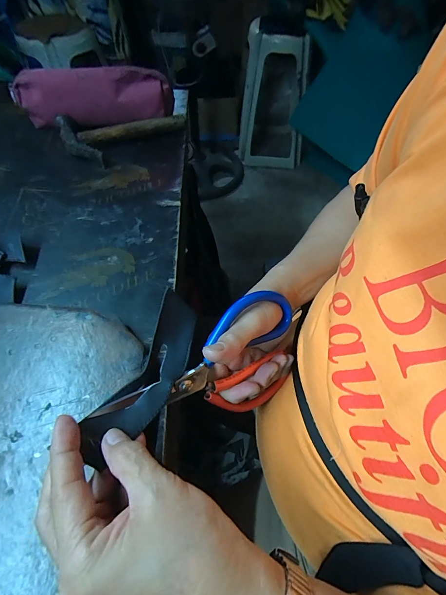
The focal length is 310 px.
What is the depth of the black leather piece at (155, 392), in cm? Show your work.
Edge pixels: (192, 310), (89, 466)
Physical size across the view ~ 14.2 cm
Size in the image = sqrt((192 - 89)**2 + (466 - 310)**2) = 187 px
Distance = focal length * physical size / size in the image = 310 * 14.2 / 187 = 23.5 cm
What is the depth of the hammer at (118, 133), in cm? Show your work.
Edge pixels: (56, 126), (185, 125)
Physical size across the view ~ 20.0 cm
Size in the image = sqrt((185 - 56)**2 + (126 - 125)**2) = 129 px
Distance = focal length * physical size / size in the image = 310 * 20.0 / 129 = 48.1 cm
